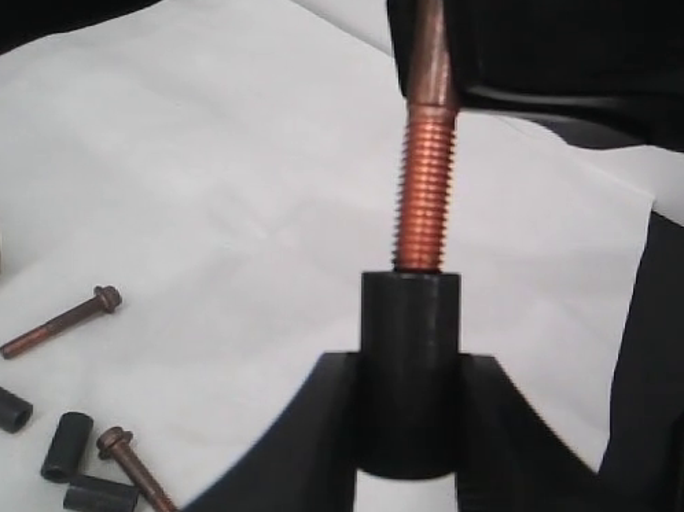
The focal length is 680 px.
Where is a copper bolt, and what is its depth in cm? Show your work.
Location: (114, 444)
Edges: (104, 434), (173, 502)
Size in the image = sqrt((173 - 104)^2 + (502 - 434)^2) = 97 px
Real size ≈ 5.3 cm
Distance = focal length * real size / size in the image = 680 * 5.3 / 97 = 37.2 cm
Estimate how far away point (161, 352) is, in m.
0.44
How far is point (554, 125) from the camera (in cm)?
17.2
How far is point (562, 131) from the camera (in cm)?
17.5
